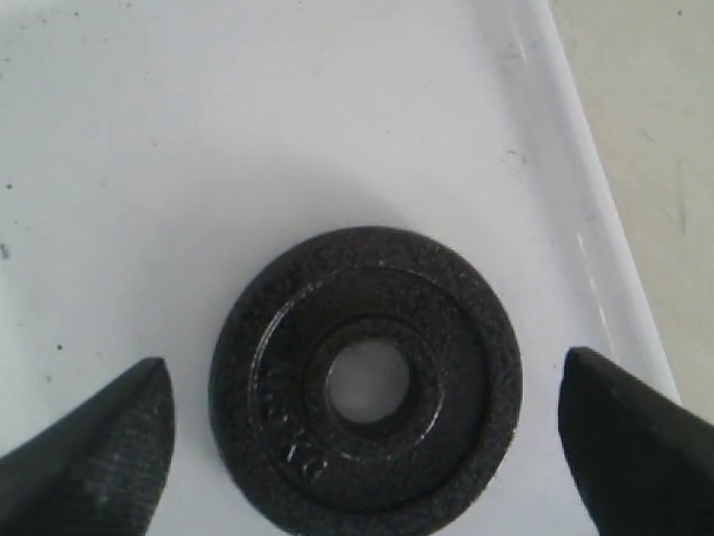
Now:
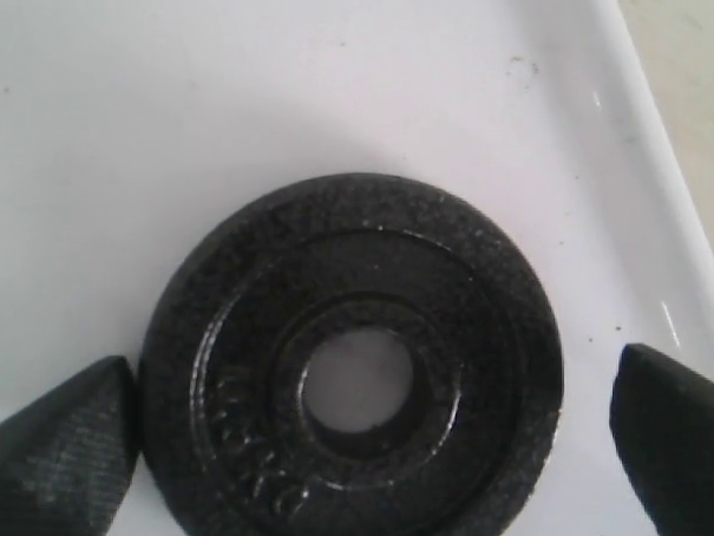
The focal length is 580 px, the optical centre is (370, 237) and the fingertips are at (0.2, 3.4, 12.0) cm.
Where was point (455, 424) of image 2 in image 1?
[439, 418]
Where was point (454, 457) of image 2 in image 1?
[437, 443]
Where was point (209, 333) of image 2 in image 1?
[265, 336]
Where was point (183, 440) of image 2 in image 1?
[242, 412]
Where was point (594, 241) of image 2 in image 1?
[561, 290]
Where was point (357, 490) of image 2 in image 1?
[363, 462]
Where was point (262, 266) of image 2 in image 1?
[306, 289]
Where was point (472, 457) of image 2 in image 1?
[450, 445]
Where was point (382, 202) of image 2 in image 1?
[394, 248]
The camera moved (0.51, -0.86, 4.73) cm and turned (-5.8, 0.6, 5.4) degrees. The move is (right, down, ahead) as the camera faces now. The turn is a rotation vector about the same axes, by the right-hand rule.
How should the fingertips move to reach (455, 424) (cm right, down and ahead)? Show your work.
Same point in image 1: (439, 418)
Lens distortion: small
Without the rotation = (439, 418) rotated by (5.8, -0.6, -5.4) degrees = (445, 348)
Parallax in y = 348 − 424 = -76 px
Pixels from centre = 348 − 237 = 111 px
Depth = (focal length × move down − pixels from centre × move ahead) / parallax = (580 × (-0.86) − 111 × 4.73) / (-76) = (-498.8 − 525.03) / (-76) = -1023.83 / (-76) = 13.5 cm
Right of the camera = (x − centre x) × depth / focal length = (455 − 370) × 13.5 / 580 = 2.0 cm
Down from the camera = (y − centre y) × depth / focal length = (424 − 237) × 13.5 / 580 = 4.4 cm
From the fingertips = (right, down, depth) − fingertips = (2.0, 4.4, 13.5) − (0.2, 3.4, 12.0) = (1.8, 1.0, 1.5) cm
Would closing now pinch that exact spot? maybe
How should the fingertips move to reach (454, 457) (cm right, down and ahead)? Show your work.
Same point in image 1: (437, 443)
Lens distortion: small
Without the rotation = (437, 443) rotated by (5.8, -0.6, -5.4) degrees = (445, 372)
Parallax in y = 372 − 457 = -85 px
Pixels from centre = 372 − 237 = 135 px
Depth = (focal length × move down − pixels from centre × move ahead) / parallax = (580 × (-0.86) − 135 × 4.73) / (-85) = (-498.8 − 638.55) / (-85) = -1137.35 / (-85) = 13.4 cm
Right of the camera = (x − centre x) × depth / focal length = (454 − 370) × 13.4 / 580 = 1.9 cm
Down from the camera = (y − centre y) × depth / focal length = (457 − 237) × 13.4 / 580 = 5.1 cm
From the fingertips = (right, down, depth) − fingertips = (1.9, 5.1, 13.4) − (0.2, 3.4, 12.0) = (1.7, 1.7, 1.4) cm
Would closing now pinch that exact spot? no
